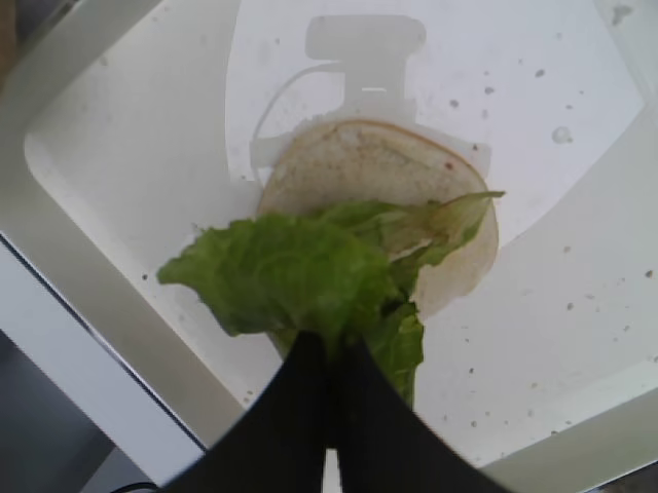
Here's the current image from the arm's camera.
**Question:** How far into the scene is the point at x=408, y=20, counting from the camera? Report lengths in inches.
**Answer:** around 6.7 in

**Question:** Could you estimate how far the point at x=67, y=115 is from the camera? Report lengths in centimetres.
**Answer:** around 19.1 cm

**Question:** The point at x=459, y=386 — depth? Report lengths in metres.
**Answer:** around 0.220 m

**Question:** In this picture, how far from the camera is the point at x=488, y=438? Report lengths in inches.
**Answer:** around 9.0 in

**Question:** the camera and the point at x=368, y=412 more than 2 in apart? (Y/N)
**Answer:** Y

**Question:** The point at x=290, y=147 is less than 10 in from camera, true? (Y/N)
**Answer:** Y

